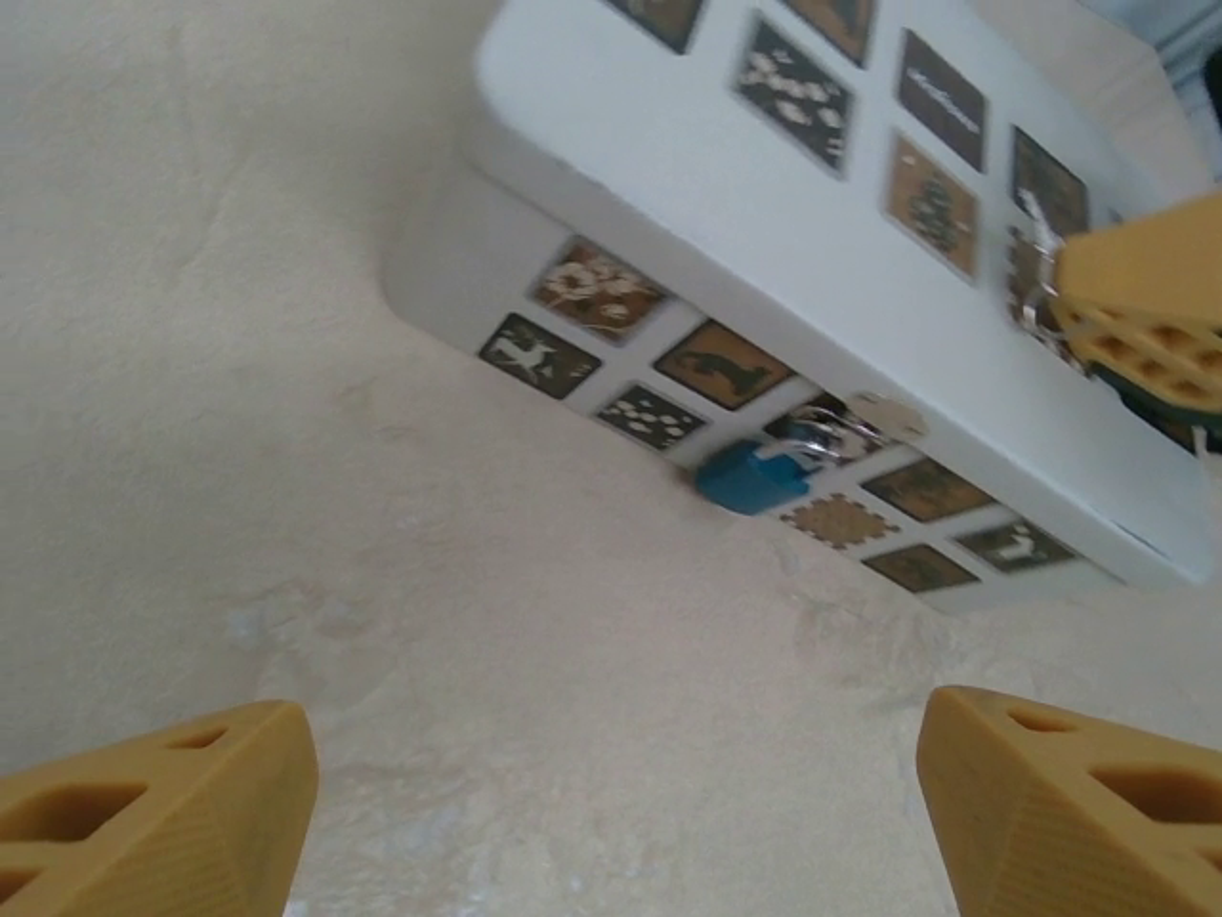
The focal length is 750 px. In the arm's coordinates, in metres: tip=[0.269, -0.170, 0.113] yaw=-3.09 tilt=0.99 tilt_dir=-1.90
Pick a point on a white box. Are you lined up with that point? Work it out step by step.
White box: at (764, 209)
Spot straight below the gripper: (401, 754)
Offset right in the image: about 0.045 m
Offset up in the image: about 0.113 m
Image right, in the arm's axes = (cos(yaw), sin(yaw)) = (cos(-3.09), sin(-3.09)) = (-0.999, -0.052)
Image up, in the arm's axes = (-sin(yaw), cos(yaw)) = (0.052, -0.999)
Move = offset right * image right + offset up * image up = 0.045 * (-0.999, -0.052) + 0.113 * (0.052, -0.999) = (-0.039, -0.115) m
Goal = tip + move = (0.269, -0.170) + (-0.039, -0.115) = (0.230, -0.285) m
Distance to move = sqrt((-0.039)^2 + (-0.115)^2) = 0.121 m
Lined up (within 0.02 m)? 0.121 >= 0.02, so no
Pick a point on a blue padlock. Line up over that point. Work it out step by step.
Blue padlock: at (749, 478)
Spot straight below the gripper: (401, 754)
Offset right in the image: about 0.085 m
Offset up in the image: about 0.076 m
Image right, in the arm's axes = (cos(yaw), sin(yaw)) = (cos(-3.09), sin(-3.09)) = (-0.999, -0.052)
Image up, in the arm's axes = (-sin(yaw), cos(yaw)) = (0.052, -0.999)
Move = offset right * image right + offset up * image up = 0.085 * (-0.999, -0.052) + 0.076 * (0.052, -0.999) = (-0.081, -0.080) m
Goal = tip + move = (0.269, -0.170) + (-0.081, -0.080) = (0.188, -0.250) m
Distance to move = sqrt((-0.081)^2 + (-0.080)^2) = 0.114 m
Lined up before the move (within 0.02 m)? 0.114 >= 0.02, so no
